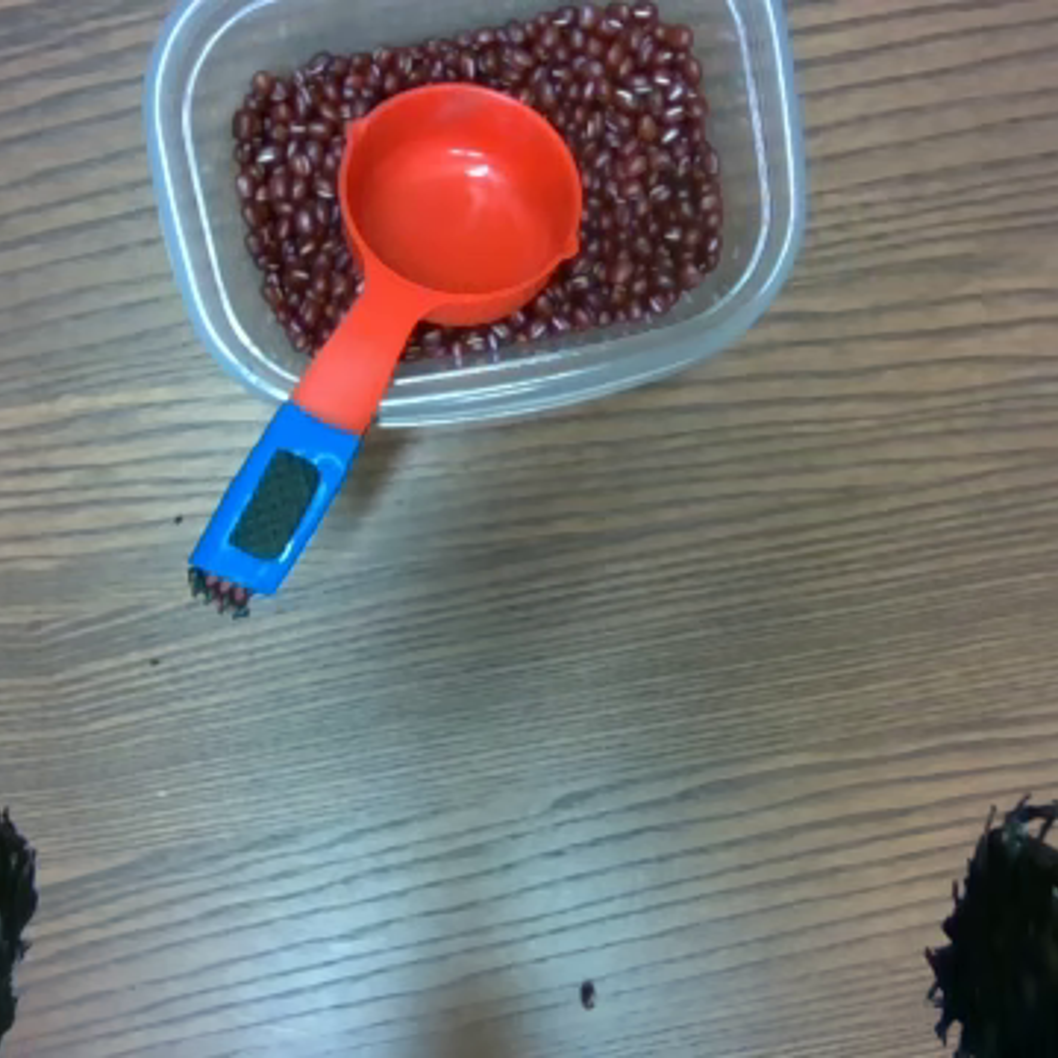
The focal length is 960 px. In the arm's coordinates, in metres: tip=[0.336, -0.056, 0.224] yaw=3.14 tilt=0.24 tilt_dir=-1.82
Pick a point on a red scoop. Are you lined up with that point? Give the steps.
Red scoop: at (451, 204)
Where the gripper would land: (464, 496)
Offset right in the image: about -0.004 m
Offset up in the image: about 0.089 m
Image right, in the arm's axes = (cos(yaw), sin(yaw)) = (cos(3.14), sin(3.14)) = (-1.000, 0.002)
Image up, in the arm's axes = (-sin(yaw), cos(yaw)) = (-0.002, -1.000)
Move = offset right * image right + offset up * image up = -0.004 * (-1.000, 0.002) + 0.089 * (-0.002, -1.000) = (0.004, -0.089) m
Goal = tip + move = (0.336, -0.056) + (0.004, -0.089) = (0.340, -0.145) m
Distance to move = sqrt(0.004^2 + (-0.089)^2) = 0.089 m
Lined up (within 0.02 m)? 0.089 >= 0.02, so no
